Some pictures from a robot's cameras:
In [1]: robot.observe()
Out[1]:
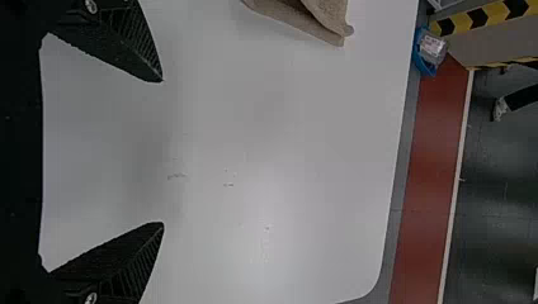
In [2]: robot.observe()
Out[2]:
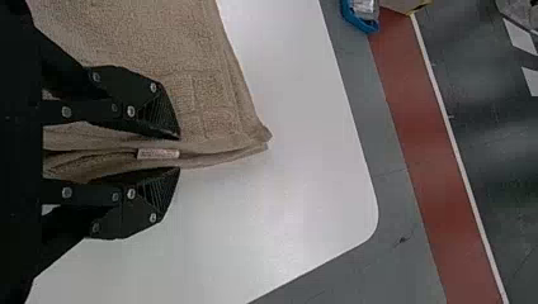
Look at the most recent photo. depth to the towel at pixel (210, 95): 8.6 inches
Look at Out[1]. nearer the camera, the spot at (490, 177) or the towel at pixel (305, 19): The towel at pixel (305, 19)
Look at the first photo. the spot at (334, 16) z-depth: 11.7 inches
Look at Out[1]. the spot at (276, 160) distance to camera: 11.1 inches
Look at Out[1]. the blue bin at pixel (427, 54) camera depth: 73.3 inches
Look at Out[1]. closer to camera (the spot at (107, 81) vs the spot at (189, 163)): The spot at (107, 81)
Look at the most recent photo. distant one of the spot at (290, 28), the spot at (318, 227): The spot at (290, 28)
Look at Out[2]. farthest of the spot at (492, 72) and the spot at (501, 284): The spot at (492, 72)
